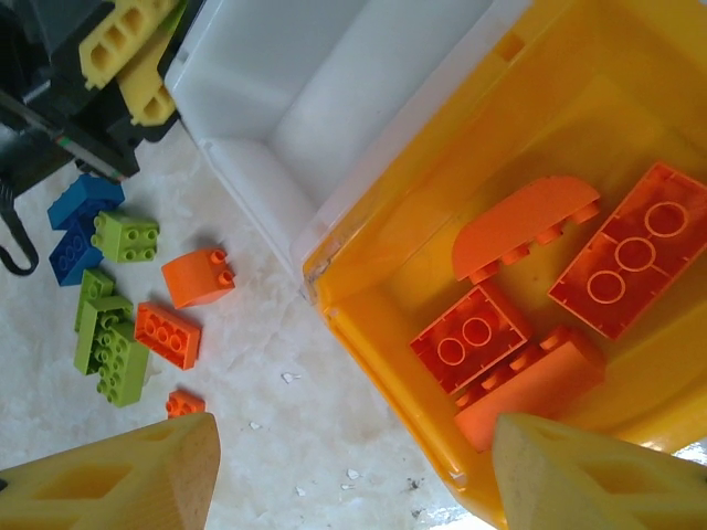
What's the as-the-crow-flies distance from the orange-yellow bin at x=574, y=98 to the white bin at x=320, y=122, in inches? 5.4 inches
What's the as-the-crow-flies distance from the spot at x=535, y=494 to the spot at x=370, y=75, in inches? 8.7 inches
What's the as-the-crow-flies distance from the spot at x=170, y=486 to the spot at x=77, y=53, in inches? 7.9 inches
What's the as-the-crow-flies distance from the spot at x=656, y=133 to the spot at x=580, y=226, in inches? 1.8 inches
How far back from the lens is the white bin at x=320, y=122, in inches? 10.1 inches
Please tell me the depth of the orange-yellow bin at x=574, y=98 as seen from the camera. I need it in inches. 7.4 inches
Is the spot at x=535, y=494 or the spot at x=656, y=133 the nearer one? The spot at x=535, y=494
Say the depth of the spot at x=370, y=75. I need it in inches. 9.4 inches
